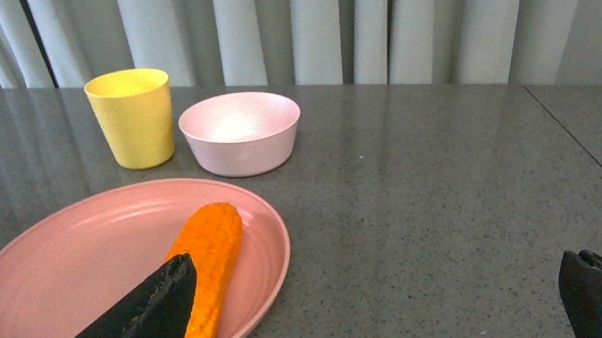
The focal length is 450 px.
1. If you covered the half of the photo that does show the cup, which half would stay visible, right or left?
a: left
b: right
b: right
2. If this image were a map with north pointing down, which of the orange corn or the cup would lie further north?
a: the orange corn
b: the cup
a: the orange corn
